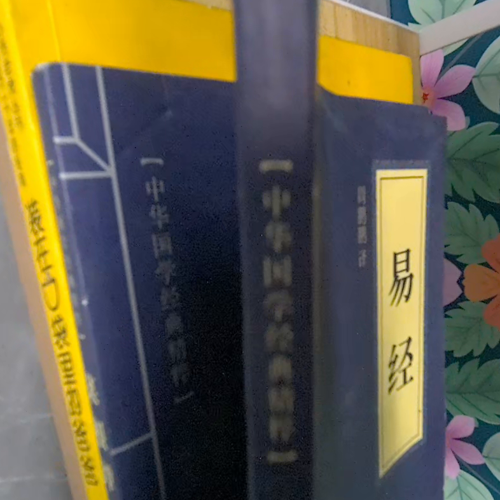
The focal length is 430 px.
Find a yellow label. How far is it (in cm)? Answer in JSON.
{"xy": [399, 182], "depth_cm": 13.6}
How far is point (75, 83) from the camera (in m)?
0.075
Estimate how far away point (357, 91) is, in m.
0.147
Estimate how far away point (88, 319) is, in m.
0.081
